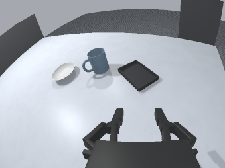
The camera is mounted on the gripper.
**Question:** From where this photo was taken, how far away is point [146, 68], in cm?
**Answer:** 42.9 cm

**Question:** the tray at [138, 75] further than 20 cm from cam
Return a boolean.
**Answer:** True

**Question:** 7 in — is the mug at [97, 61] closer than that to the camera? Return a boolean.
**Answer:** False

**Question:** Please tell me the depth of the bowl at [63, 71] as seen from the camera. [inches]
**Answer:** 22.1 in

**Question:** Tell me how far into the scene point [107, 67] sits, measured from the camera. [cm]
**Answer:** 48.0 cm

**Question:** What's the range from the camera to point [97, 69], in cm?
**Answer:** 46.7 cm

